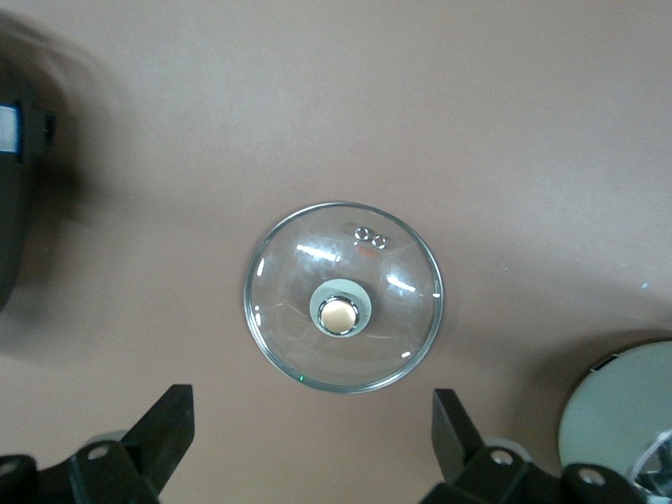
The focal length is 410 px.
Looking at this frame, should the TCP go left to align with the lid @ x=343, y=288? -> no
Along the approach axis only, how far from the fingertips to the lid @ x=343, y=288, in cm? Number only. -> 30.3
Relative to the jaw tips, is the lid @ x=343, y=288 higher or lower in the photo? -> higher
